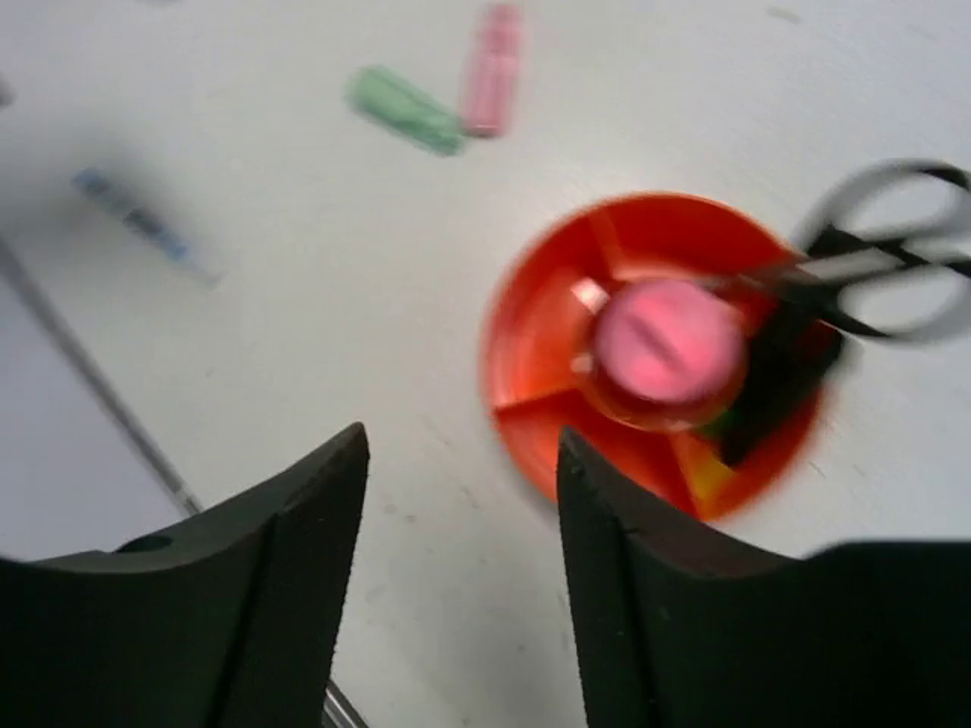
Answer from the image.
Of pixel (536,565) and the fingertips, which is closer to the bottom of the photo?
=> pixel (536,565)
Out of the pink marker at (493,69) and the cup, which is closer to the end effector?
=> the cup
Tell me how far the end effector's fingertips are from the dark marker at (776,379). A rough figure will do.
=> 16 cm
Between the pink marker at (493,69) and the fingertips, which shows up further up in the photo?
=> the pink marker at (493,69)
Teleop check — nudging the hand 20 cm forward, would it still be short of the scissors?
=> no
